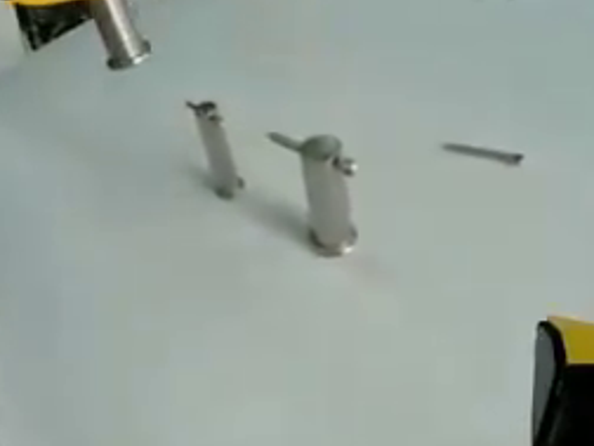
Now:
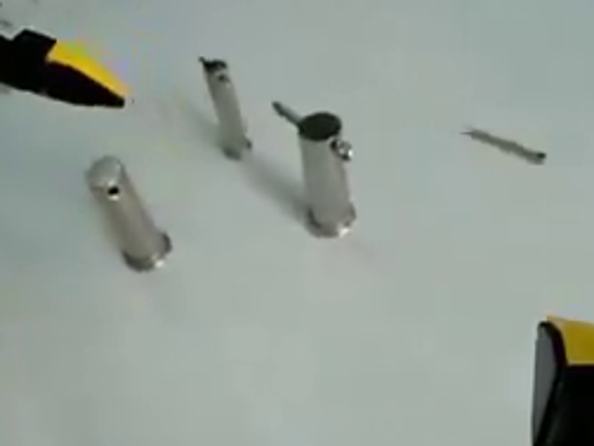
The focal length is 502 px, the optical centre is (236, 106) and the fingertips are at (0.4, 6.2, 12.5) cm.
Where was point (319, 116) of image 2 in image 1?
[318, 138]
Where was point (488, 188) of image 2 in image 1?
[474, 196]
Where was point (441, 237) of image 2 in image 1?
[440, 241]
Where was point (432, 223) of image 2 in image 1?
[429, 230]
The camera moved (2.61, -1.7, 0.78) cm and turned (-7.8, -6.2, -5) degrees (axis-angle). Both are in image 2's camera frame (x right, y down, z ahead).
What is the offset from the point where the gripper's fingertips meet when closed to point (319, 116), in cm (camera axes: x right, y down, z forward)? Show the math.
Same point in image 1: (318, 138)
Lens distortion: small
Without the rotation = (318, 138) rotated by (7.8, 6.2, 5) degrees = (375, 79)
Shift in x = 375 - 319 = 56 px
Pixels from centre = 375 - 236 = 139 px
Depth = (focal length * move right - pixels from centre * move ahead) / shift = (502 * 2.61 - 139 * 0.78) / 56 = (1310.22 - 108.42) / 56 = 1201.8 / 56 = 21.5 cm
Right of the camera = (x - centre x) * depth / focal length = (319 - 236) * 21.5 / 502 = 3.6 cm
Down from the camera = (y - centre y) * depth / focal length = (116 - 106) * 21.5 / 502 = 0.4 cm
From the fingertips = (right, down, depth) - fingertips = (3.6, 0.4, 21.5) - (0.4, 6.2, 12.5) = (3.2, -5.8, 9.0) cm
Between the fingers? no
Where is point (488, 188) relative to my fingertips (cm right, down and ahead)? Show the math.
Same point in image 1: (474, 196)
Lens distortion: significant, but it mostly cancels in the depth
Without the rotation = (474, 196) rotated by (7.8, 6.2, 5) degrees = (533, 153)
Shift in x = 533 - 488 = 45 px
Pixels from centre = 533 - 236 = 297 px
Depth = (focal length * move right - pixels from centre * move ahead) / shift = (502 * 2.61 - 297 * 0.78) / 45 = (1310.22 - 231.66) / 45 = 1078.56 / 45 = 24.0 cm
Right of the camera: about 13.3 cm
Down from the camera: about 4.3 cm
From the fingertips = (right, down, depth) - fingertips = (13.3, 4.3, 24.0) - (0.4, 6.2, 12.5) = (12.9, -1.9, 11.5) cm
Between the fingers? no
